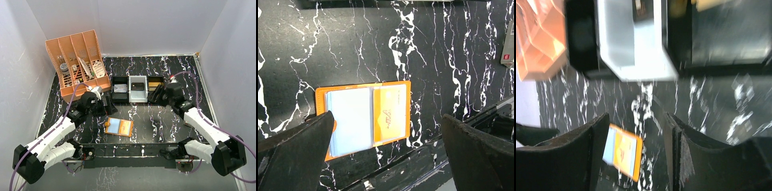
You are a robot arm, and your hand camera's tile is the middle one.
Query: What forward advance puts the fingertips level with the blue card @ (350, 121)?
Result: 2.1 in.
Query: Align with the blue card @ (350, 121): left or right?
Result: Left.
